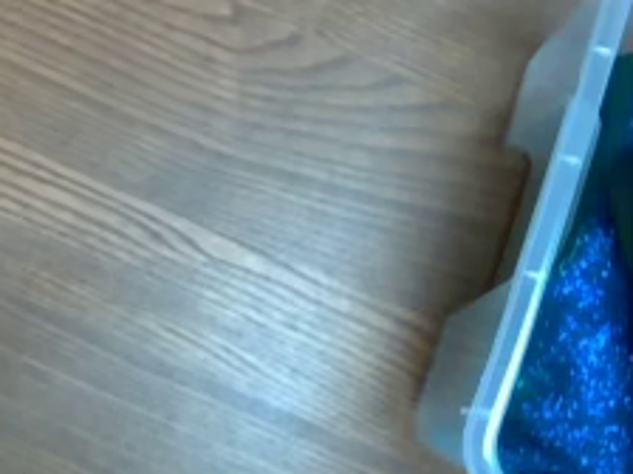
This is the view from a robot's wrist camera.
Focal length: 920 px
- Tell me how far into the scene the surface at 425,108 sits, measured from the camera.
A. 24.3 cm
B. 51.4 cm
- B
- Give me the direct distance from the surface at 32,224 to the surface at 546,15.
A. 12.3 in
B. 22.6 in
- A
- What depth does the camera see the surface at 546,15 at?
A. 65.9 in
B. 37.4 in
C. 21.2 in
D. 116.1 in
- C
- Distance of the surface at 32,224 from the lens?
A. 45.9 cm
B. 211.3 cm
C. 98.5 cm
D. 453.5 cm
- A
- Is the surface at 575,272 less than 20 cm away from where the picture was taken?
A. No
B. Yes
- A
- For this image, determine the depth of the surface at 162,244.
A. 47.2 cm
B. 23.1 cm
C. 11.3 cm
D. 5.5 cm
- A
